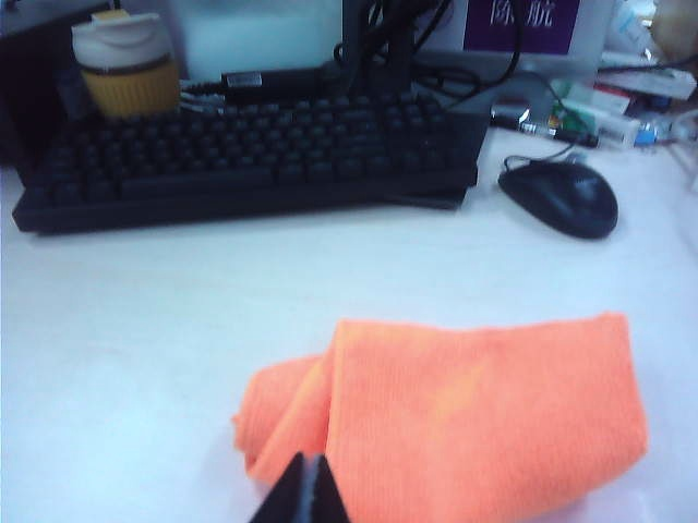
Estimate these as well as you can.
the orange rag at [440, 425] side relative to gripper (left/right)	right
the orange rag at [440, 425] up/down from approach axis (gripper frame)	0.08 m down
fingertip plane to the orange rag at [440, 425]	0.08 m
